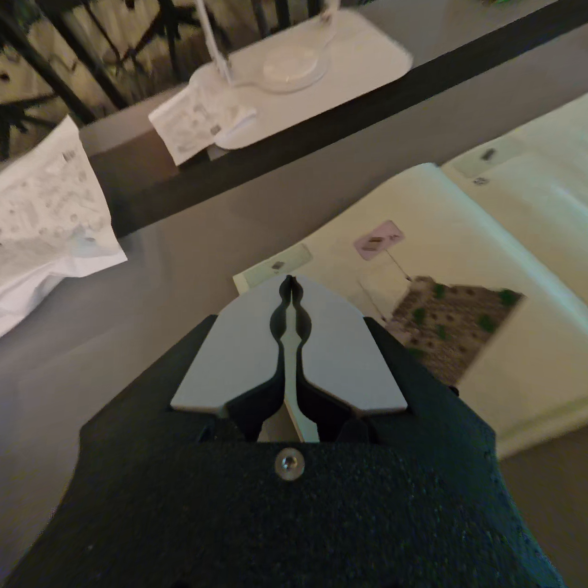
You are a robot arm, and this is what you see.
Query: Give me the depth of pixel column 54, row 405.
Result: Pixel column 54, row 405 appears at a camera distance of 184 mm.
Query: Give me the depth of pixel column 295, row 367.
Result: Pixel column 295, row 367 appears at a camera distance of 167 mm.
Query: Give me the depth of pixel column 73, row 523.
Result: Pixel column 73, row 523 appears at a camera distance of 44 mm.
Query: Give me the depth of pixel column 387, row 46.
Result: Pixel column 387, row 46 appears at a camera distance of 273 mm.
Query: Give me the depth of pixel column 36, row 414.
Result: Pixel column 36, row 414 appears at a camera distance of 184 mm.
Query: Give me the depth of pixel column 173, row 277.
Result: Pixel column 173, row 277 appears at a camera distance of 210 mm.
